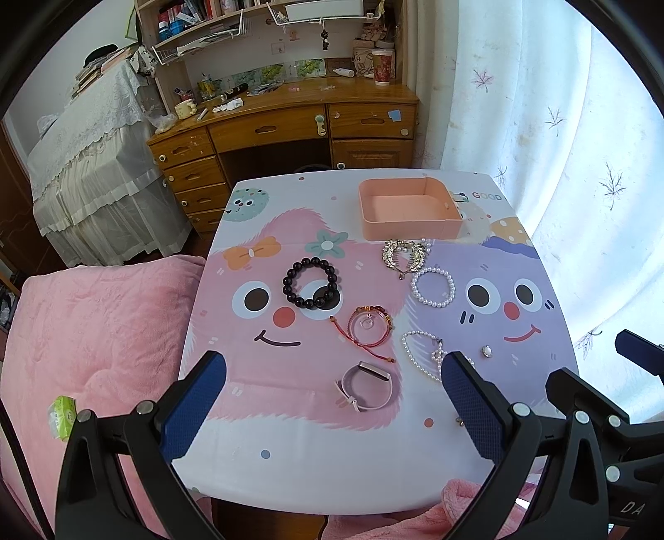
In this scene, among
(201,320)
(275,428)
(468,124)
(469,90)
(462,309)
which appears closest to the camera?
(275,428)

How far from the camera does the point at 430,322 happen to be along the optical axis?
351mm

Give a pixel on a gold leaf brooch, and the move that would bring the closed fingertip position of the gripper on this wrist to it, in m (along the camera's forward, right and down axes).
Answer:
[405, 252], offset (0.292, 0.128, -0.084)

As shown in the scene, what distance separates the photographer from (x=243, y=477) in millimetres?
251

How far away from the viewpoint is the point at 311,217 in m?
0.490

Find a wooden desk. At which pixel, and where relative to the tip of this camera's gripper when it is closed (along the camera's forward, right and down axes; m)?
(290, 124), offset (0.714, -0.156, -0.639)

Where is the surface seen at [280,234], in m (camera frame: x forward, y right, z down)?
(0.472, -0.095, -0.089)

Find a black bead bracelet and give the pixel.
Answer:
[312,283]

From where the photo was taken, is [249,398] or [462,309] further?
[462,309]

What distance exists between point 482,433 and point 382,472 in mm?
255

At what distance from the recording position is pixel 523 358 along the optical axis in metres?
0.298

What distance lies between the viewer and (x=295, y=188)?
0.550m

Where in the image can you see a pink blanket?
(91,344)

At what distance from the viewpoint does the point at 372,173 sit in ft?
1.841

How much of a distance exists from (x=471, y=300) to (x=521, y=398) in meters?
0.178

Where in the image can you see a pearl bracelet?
[432,287]

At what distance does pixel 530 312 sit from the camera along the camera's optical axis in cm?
33.6

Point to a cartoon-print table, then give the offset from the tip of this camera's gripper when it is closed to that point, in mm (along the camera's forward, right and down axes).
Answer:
(290, 465), offset (130, -51, 197)

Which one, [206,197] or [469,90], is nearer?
[469,90]

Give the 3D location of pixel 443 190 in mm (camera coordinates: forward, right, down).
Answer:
(451, 223, -180)

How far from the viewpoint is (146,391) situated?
0.457m

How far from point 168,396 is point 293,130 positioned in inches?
40.19

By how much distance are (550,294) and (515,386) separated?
0.669 ft
